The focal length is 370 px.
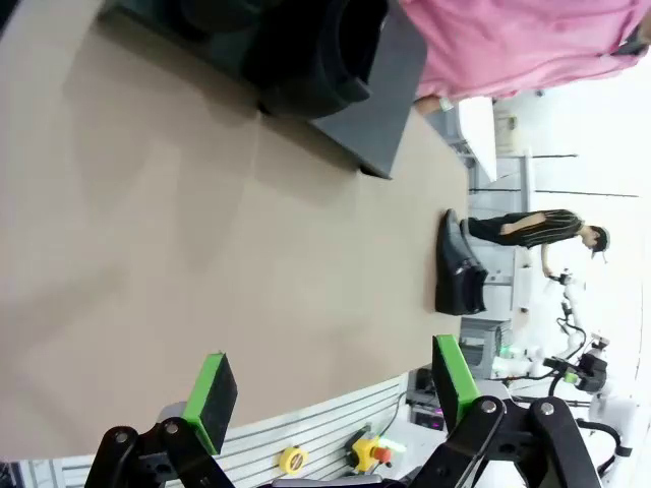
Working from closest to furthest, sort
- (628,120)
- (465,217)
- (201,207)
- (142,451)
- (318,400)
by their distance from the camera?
1. (142,451)
2. (201,207)
3. (318,400)
4. (465,217)
5. (628,120)

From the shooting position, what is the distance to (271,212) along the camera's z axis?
439 mm

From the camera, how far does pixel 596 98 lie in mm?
3031

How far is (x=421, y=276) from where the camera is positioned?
0.82 m

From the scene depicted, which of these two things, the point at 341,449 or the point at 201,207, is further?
the point at 341,449

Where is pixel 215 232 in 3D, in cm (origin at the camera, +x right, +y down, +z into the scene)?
(-11.7, -1.8, 37.2)

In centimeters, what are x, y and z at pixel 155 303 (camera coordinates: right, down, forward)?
(-16.1, 5.0, 31.6)

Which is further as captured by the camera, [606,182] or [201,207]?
[606,182]

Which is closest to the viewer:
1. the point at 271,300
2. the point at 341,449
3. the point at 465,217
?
the point at 271,300

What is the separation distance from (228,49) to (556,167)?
12.955 feet

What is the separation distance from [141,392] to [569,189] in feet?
13.07

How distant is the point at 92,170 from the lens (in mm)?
261

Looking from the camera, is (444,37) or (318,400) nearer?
(318,400)

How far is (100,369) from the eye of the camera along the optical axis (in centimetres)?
26.8

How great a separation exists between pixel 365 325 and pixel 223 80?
1.468ft

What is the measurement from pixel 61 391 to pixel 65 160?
7.55 inches

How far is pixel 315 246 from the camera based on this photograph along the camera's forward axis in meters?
0.51

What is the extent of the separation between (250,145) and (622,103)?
434.0 centimetres

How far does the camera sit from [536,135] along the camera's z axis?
11.265 feet

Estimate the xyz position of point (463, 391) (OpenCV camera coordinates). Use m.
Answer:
(0.042, 0.044, 0.103)

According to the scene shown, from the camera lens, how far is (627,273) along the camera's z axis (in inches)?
106.77

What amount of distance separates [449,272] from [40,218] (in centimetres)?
84.2

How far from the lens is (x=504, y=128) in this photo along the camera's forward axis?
365.9 cm
